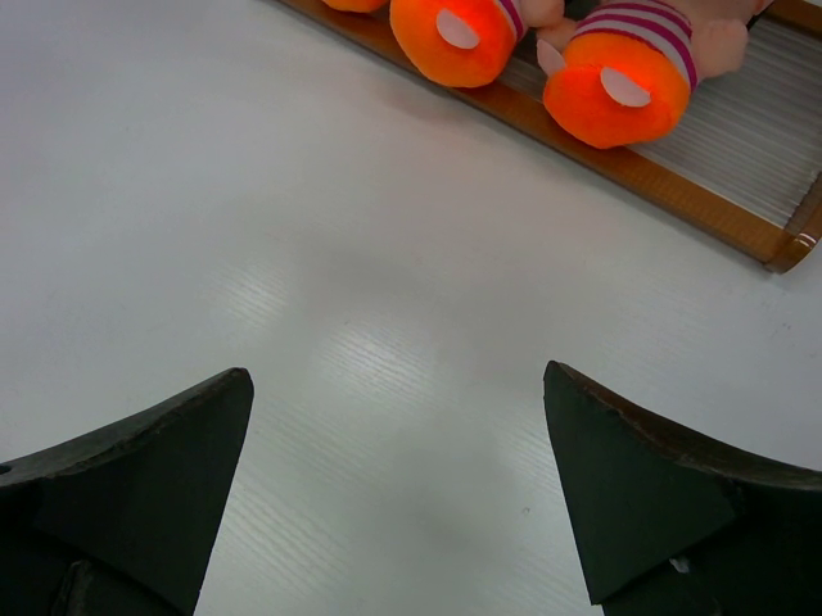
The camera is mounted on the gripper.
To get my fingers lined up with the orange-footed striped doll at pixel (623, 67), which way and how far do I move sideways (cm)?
11.9cm right
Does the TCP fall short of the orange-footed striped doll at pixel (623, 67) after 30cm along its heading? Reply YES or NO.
NO
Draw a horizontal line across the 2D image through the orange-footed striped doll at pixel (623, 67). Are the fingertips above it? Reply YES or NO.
NO
